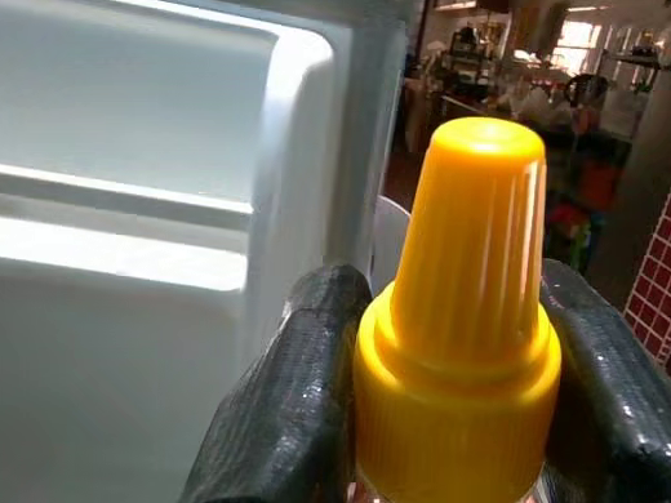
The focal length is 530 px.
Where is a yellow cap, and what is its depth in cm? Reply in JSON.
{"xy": [465, 321], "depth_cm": 6.3}
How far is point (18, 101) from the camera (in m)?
0.329
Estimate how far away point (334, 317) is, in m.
0.074
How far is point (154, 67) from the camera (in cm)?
32.4
